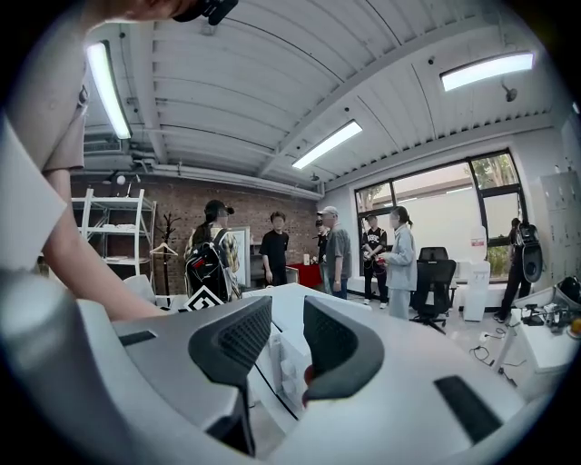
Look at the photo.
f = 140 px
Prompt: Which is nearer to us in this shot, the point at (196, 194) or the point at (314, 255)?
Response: The point at (196, 194)

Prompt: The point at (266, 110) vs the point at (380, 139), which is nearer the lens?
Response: The point at (266, 110)

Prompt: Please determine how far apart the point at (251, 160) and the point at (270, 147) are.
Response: Around 0.55 m

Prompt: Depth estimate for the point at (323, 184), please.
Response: Around 3.70 m

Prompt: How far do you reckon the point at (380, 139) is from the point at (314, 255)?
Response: Around 3.18 m

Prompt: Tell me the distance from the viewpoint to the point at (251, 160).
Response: Around 2.54 m

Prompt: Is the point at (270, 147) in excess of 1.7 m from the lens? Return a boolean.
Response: True

